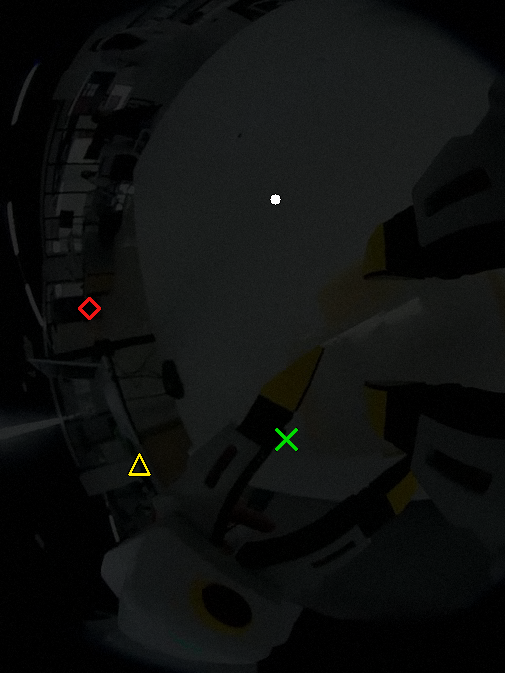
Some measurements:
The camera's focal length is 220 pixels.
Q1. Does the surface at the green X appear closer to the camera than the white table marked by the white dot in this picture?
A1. nope

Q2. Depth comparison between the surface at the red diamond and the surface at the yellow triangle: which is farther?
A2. the surface at the red diamond

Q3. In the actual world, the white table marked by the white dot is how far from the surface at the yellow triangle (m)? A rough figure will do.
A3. 2.2 meters

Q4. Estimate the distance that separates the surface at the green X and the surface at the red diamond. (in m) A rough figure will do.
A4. 5.8 meters

